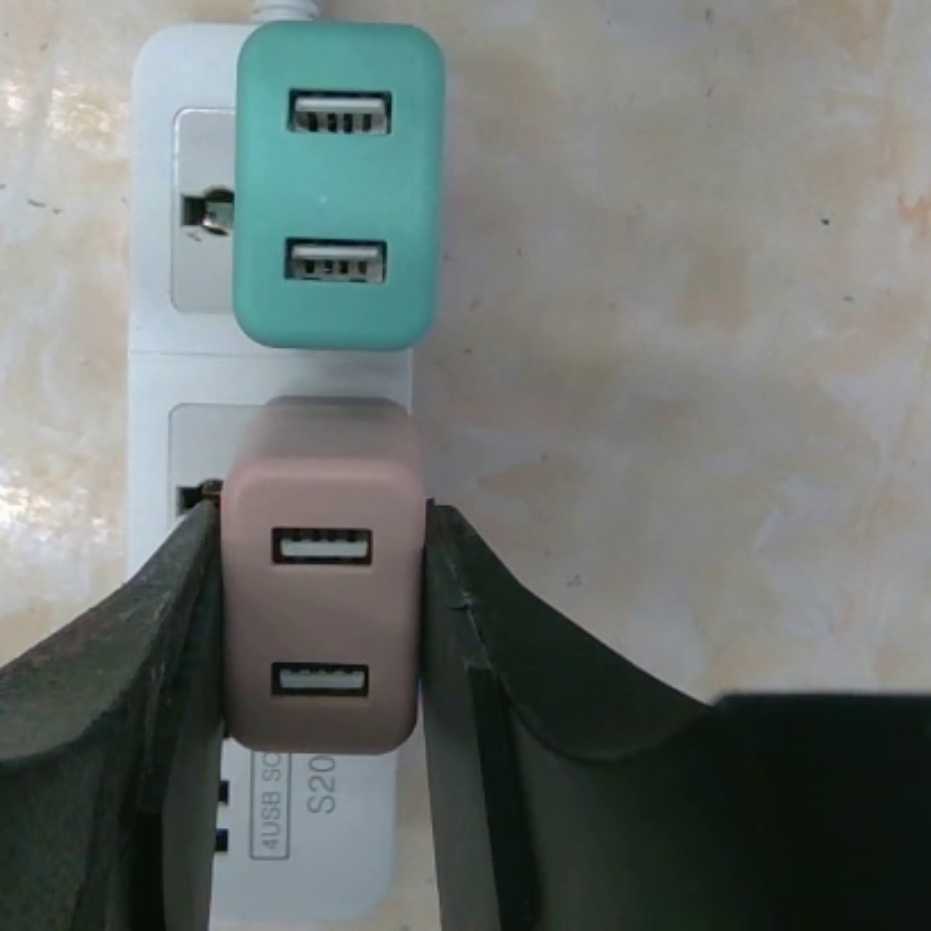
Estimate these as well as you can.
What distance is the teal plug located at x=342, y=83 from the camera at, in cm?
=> Approximately 11.7 centimetres.
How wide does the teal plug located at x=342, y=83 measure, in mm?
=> Approximately 24 millimetres.
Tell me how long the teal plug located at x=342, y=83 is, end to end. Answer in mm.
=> Approximately 39 millimetres.
